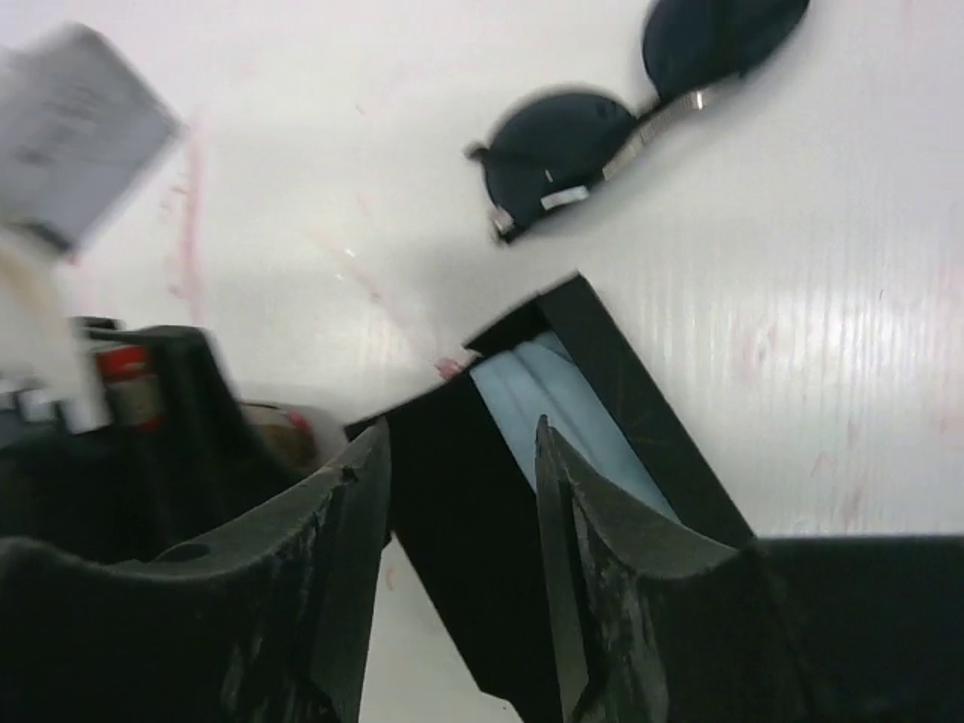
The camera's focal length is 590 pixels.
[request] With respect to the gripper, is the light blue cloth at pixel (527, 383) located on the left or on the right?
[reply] Right, I think.
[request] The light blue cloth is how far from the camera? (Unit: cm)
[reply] The camera is 22.4 cm from the light blue cloth.
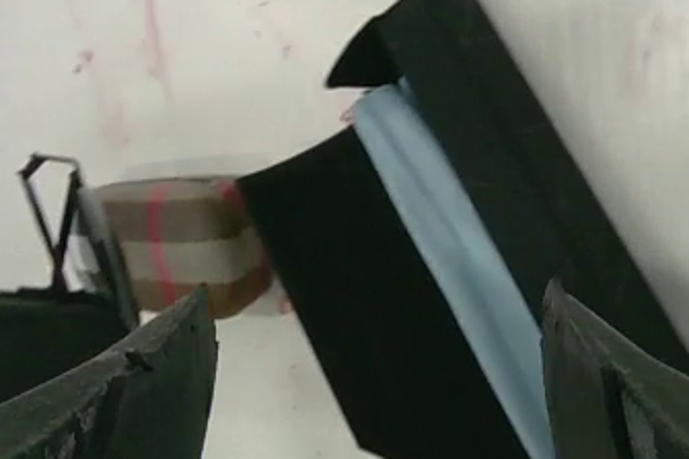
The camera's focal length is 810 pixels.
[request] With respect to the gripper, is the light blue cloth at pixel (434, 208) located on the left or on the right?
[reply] Right, I think.
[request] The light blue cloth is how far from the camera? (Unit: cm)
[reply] The camera is 26.4 cm from the light blue cloth.
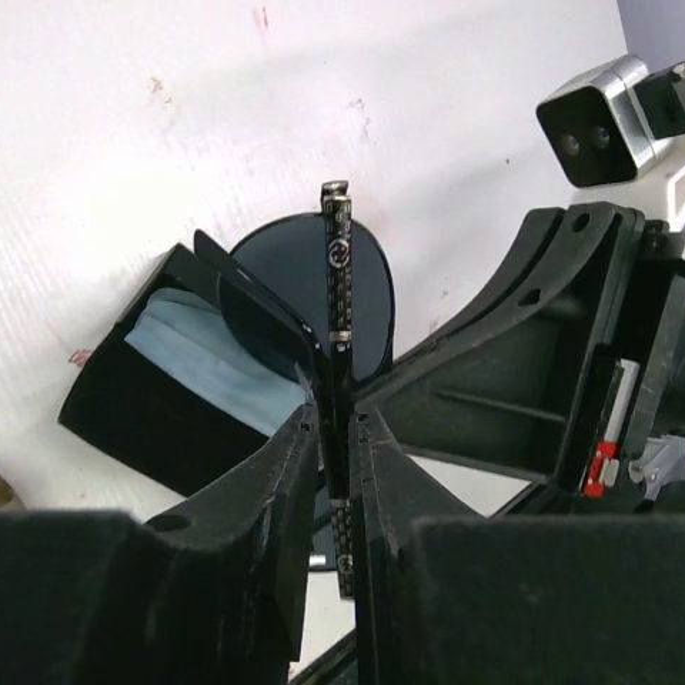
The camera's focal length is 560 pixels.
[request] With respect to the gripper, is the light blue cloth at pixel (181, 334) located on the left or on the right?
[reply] Left, I think.
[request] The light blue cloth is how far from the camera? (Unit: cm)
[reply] The camera is 29.9 cm from the light blue cloth.
